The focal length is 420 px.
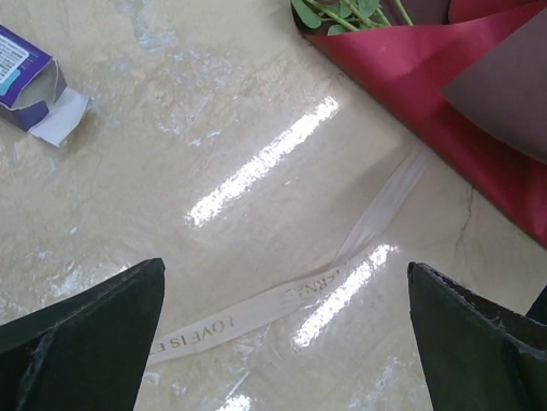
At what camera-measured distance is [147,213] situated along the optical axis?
337mm

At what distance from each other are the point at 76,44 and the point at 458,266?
38.3 cm

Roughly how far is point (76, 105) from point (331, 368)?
0.944 ft

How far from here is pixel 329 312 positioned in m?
0.350

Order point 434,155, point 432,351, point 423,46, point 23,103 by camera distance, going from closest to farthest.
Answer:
point 432,351 → point 23,103 → point 423,46 → point 434,155

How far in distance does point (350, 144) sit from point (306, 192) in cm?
6.3

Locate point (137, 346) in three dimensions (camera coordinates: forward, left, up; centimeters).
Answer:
(12.8, 4.0, -4.2)

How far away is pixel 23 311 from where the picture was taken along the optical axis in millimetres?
309

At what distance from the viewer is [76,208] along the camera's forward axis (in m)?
0.328

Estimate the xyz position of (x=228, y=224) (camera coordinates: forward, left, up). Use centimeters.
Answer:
(34.8, 3.6, -1.5)

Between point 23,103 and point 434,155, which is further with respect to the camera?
point 434,155

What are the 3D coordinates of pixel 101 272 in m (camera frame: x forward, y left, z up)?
(0.323, 0.128, -0.050)

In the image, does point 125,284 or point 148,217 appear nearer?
point 125,284

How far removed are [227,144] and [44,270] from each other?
16.6 centimetres

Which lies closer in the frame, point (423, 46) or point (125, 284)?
point (125, 284)

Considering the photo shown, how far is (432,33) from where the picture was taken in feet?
1.096

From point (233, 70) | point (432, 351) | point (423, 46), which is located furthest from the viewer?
point (233, 70)

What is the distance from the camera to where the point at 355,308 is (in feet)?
1.166

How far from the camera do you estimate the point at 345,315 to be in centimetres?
35.2

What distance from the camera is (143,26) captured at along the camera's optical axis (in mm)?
363

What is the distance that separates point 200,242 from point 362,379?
0.176m

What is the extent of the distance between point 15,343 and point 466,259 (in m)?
0.383

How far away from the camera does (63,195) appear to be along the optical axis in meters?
0.328
